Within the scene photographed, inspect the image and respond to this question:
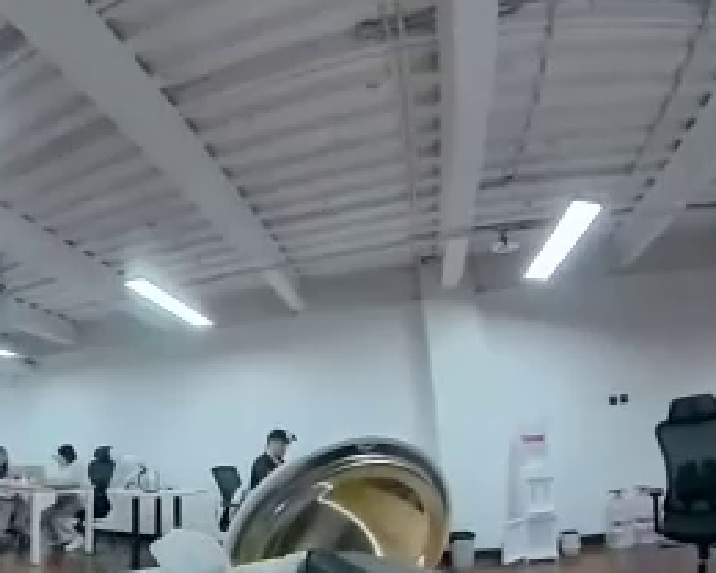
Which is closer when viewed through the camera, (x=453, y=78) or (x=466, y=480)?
(x=453, y=78)

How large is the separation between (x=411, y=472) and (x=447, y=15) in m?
2.053

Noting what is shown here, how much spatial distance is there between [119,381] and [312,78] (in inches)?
154.57

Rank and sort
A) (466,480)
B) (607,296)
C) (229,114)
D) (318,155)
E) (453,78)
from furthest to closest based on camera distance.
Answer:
(607,296)
(466,480)
(318,155)
(229,114)
(453,78)

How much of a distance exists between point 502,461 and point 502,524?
0.602m

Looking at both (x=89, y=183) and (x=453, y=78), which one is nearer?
(x=453, y=78)

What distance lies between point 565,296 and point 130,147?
4120mm

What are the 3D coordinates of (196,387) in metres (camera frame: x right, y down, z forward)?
(-1.728, 1.077, 4.183)

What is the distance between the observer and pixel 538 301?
428.3cm

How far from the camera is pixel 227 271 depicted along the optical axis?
13.302 ft

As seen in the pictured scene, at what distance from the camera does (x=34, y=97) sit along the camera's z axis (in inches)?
69.40

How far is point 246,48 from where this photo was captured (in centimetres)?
192.1

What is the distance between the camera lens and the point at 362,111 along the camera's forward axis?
2.482m

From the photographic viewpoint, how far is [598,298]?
4254 mm

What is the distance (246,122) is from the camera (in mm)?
2379

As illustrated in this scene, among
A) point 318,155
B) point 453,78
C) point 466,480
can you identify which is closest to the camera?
point 453,78

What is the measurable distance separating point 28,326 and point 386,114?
13.723 feet

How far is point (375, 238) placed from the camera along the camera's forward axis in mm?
3956

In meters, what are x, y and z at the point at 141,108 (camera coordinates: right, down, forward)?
(-1.022, -0.930, 1.859)

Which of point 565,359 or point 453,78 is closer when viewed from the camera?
point 453,78

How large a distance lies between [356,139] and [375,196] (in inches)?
27.42

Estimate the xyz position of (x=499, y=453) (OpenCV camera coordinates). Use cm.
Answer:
(138.0, 150.4, 374.9)

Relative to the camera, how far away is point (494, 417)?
387.7cm
